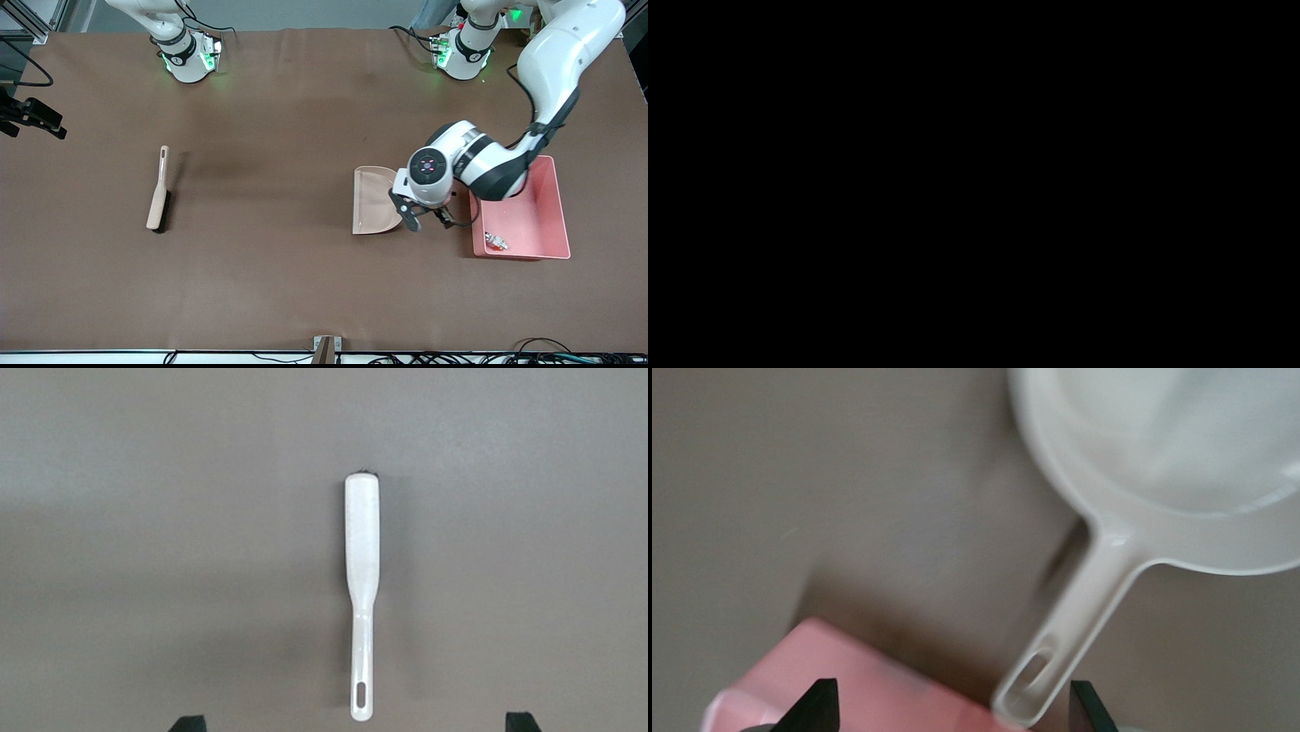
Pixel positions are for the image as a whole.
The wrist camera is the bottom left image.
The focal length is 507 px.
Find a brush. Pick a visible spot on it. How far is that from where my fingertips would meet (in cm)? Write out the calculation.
Where the fingertips would meet: at (357, 722), depth ≈ 16.4 cm
Brush: at (359, 577), depth ≈ 58.7 cm
Forward = object depth − fingertip depth = 58.7 − 16.4 = 42.3 cm
Right of the fingertips ≈ -2.6 cm
Down from the fingertips ≈ -1.4 cm
Straight-line distance = √(forward² + right² + down²) = √(42.3² + (-2.6)² + (-1.4)²) = 42.4 cm
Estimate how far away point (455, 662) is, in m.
0.643
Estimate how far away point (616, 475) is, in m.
0.626
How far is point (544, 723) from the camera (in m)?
0.652
